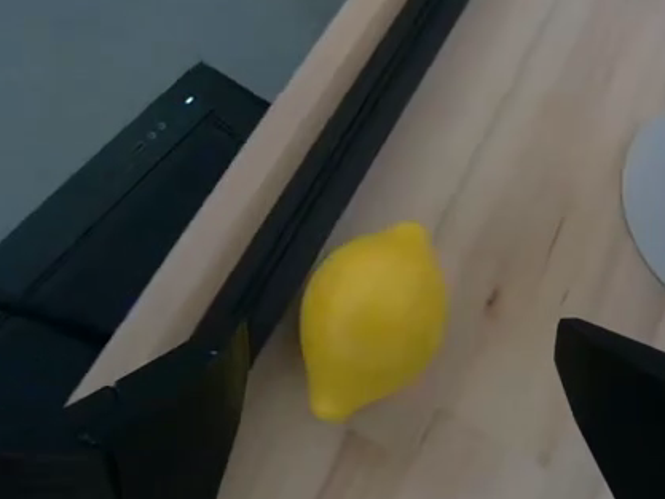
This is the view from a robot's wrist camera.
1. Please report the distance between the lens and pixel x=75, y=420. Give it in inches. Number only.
2.6
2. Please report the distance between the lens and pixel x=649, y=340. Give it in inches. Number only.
7.6
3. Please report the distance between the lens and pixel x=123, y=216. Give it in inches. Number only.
17.9
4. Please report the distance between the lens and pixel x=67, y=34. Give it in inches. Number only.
42.5
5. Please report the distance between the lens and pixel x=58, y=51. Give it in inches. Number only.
42.0
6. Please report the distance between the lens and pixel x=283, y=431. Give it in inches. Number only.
6.5
